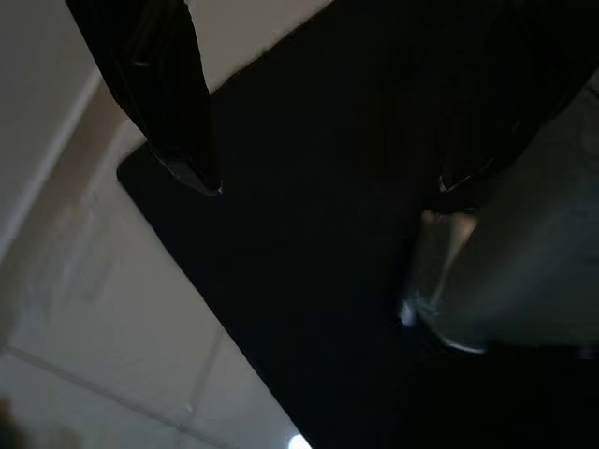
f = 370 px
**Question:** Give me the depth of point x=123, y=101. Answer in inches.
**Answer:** 2.9 in.

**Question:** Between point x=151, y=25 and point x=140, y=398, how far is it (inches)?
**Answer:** 25.9 in.

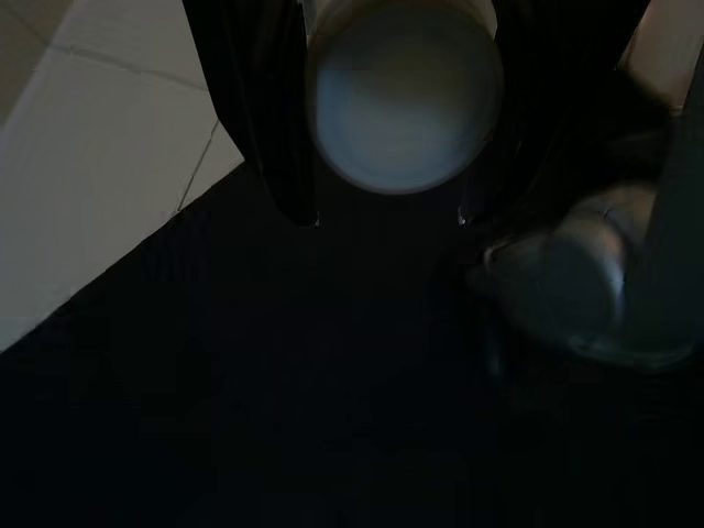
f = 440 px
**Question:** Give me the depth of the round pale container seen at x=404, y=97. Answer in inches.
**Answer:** 3.3 in.

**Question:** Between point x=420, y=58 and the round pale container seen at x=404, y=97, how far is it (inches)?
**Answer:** 0.3 in.

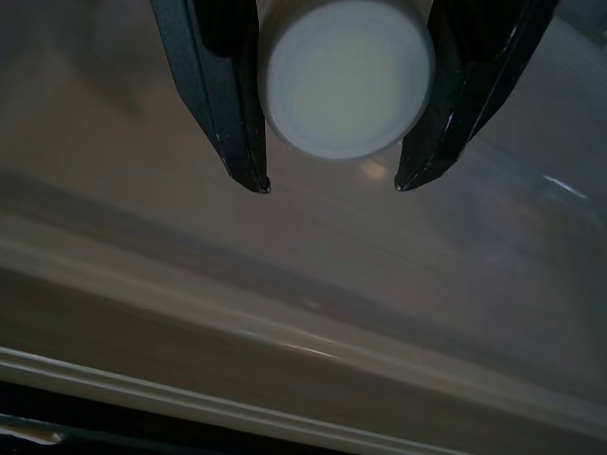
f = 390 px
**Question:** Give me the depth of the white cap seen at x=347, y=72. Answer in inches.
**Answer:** 2.9 in.

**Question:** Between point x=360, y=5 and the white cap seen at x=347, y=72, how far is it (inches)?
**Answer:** 0.4 in.

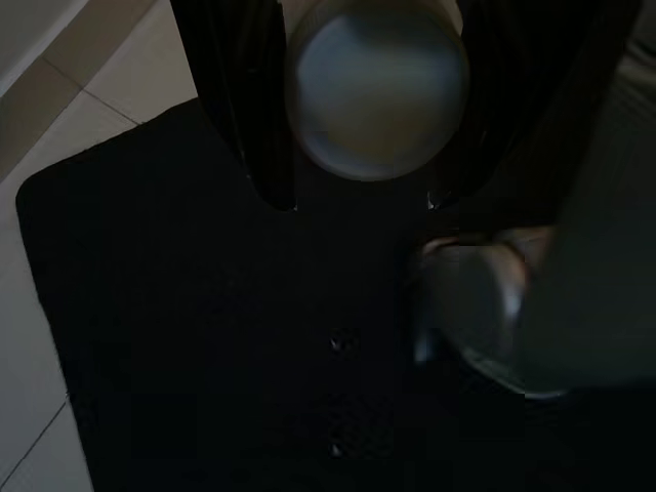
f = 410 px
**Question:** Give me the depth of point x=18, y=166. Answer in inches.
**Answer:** 27.3 in.

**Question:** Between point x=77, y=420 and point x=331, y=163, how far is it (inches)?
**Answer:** 26.3 in.

